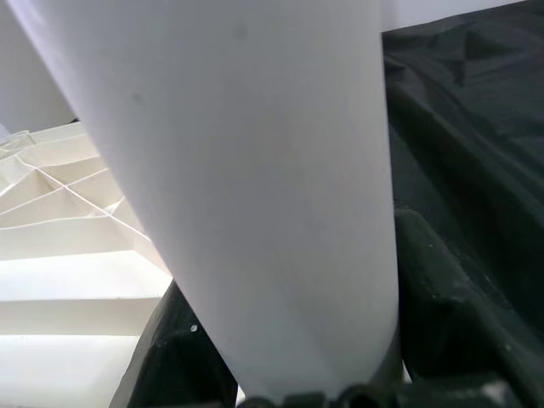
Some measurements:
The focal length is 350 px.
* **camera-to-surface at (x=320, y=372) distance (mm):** 59
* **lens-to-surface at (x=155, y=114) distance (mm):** 51
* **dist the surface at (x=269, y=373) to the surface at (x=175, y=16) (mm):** 57
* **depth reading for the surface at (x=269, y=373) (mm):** 60
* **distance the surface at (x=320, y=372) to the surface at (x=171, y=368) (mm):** 25
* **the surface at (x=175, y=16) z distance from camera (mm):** 43
